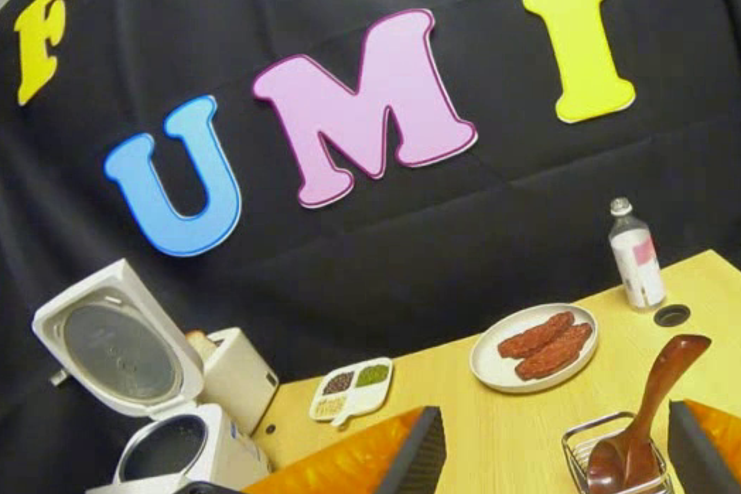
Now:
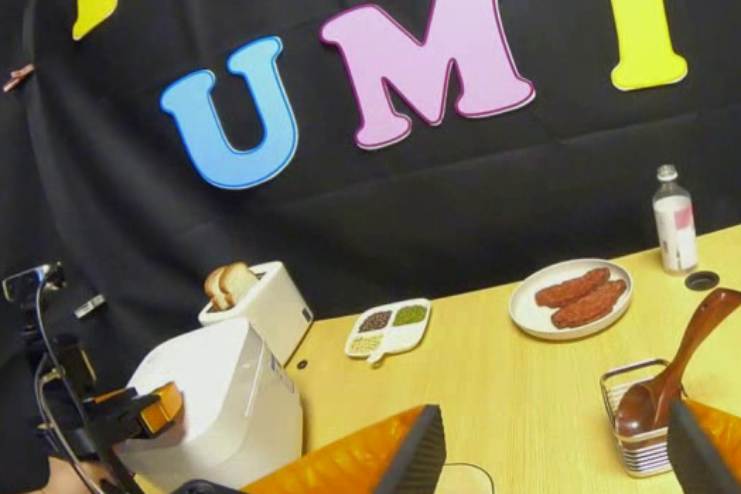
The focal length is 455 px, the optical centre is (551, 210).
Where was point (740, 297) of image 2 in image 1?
[705, 340]
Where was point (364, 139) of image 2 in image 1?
[306, 198]
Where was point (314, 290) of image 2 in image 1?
[274, 355]
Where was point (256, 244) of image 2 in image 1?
[211, 311]
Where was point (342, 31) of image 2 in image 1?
[274, 86]
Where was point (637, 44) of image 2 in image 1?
[579, 72]
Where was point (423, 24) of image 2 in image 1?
[355, 72]
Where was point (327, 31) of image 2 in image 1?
[259, 87]
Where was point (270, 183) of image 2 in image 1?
[219, 248]
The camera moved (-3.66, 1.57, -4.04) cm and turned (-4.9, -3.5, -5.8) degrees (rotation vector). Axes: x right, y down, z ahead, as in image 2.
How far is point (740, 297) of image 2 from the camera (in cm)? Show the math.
Same point in image 1: (705, 340)
Lens distortion: too large to triangulate
Depth by eye ≈ 35.5 cm
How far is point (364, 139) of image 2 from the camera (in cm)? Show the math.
Same point in image 1: (306, 198)
Lens distortion: too large to triangulate
Depth by eye ≈ 81.3 cm
